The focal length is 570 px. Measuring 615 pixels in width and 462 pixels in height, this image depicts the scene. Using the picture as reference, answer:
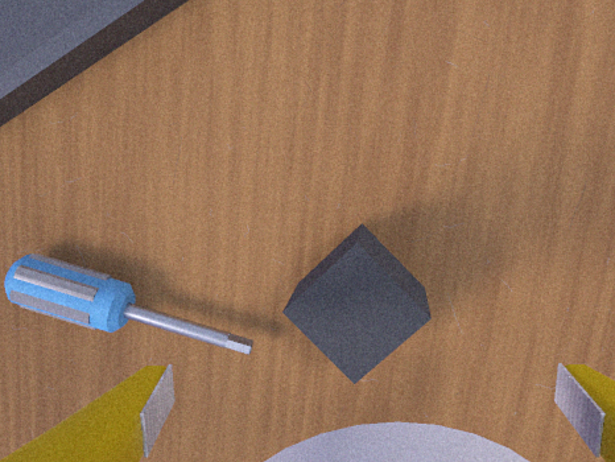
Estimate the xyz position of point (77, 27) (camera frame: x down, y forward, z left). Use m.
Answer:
(-0.069, 0.195, 0.078)

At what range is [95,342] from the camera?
24.4 centimetres

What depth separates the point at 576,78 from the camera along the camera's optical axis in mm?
197

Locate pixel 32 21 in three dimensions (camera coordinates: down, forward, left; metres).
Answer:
(-0.079, 0.217, 0.104)

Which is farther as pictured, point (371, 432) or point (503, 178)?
point (503, 178)

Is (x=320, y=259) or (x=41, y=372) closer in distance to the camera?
(x=320, y=259)

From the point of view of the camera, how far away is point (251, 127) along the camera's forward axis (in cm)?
21.7

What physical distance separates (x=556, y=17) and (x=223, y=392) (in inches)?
7.53

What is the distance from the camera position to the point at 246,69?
0.213 meters

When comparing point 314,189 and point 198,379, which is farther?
point 198,379

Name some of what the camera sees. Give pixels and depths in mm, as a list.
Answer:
- screwdriver [98, 301]: 218 mm
- block [358, 304]: 188 mm

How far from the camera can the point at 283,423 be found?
23.9 centimetres

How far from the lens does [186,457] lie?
24.9cm

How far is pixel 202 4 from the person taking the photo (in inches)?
8.28

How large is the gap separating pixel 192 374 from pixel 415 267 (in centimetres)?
10.4

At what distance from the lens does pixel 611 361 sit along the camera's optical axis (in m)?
0.215

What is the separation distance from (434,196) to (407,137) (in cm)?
2.4

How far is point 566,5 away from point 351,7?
7.3cm
